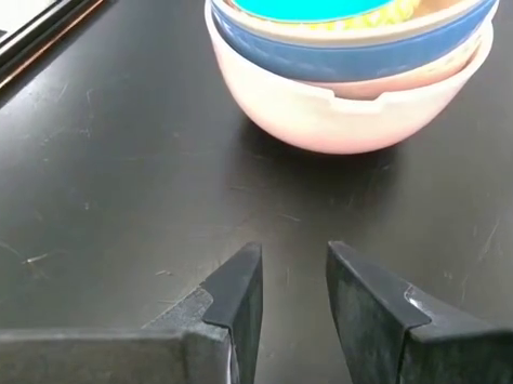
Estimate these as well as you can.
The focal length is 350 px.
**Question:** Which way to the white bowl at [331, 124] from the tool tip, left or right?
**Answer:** Right.

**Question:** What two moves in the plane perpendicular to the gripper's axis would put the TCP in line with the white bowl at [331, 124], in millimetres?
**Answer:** Right 28 mm, then up 27 mm.

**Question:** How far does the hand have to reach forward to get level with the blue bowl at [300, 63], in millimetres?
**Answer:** 90 mm.

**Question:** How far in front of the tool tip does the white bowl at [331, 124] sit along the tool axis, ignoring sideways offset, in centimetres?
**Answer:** 10.0 cm.

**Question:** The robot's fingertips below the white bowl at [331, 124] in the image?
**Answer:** Yes.

